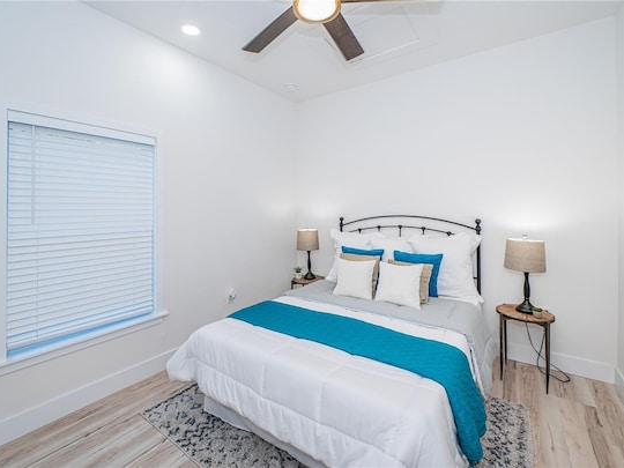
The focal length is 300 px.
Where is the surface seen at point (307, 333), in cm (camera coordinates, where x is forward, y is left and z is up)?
(195, 3, -64)

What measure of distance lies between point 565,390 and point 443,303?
114 cm

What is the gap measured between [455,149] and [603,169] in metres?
1.13

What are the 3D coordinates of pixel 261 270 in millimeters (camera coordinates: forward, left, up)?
(3756, 623, -457)

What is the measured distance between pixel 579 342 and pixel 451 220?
1.46 meters

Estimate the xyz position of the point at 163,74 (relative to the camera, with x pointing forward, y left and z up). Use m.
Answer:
(2.69, 1.32, 1.41)

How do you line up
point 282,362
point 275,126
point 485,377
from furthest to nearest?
point 275,126 → point 485,377 → point 282,362

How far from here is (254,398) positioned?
169 centimetres

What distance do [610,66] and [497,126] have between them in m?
0.82

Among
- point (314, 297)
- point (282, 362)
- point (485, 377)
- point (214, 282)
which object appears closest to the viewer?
point (282, 362)

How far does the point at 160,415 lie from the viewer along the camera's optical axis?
2.15 meters

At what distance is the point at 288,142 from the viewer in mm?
4114

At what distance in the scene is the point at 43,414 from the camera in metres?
2.05

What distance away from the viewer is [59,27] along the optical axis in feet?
6.81

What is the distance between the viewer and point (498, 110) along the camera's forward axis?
2.87 m

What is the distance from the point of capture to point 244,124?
11.3 ft

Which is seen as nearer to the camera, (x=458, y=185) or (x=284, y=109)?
(x=458, y=185)

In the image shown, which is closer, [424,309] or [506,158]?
[424,309]

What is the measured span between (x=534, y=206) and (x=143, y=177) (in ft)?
11.3

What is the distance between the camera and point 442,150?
10.4ft

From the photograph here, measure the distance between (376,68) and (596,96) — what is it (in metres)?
1.89

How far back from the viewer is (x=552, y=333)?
273 cm

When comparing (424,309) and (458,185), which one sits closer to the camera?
(424,309)
